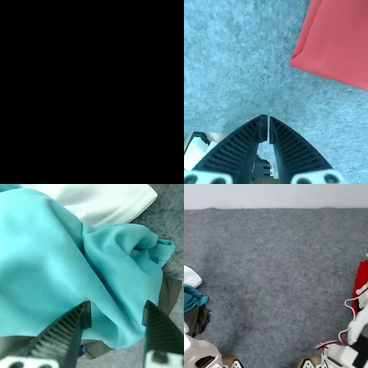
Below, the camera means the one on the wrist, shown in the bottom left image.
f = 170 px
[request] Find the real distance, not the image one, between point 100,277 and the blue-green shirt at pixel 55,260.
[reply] about 39 mm
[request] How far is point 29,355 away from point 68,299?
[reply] about 54 mm
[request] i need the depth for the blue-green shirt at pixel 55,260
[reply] about 123 mm
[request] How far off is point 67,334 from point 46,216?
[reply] about 86 mm
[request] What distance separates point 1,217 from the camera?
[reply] about 129 mm
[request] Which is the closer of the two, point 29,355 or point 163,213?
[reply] point 29,355
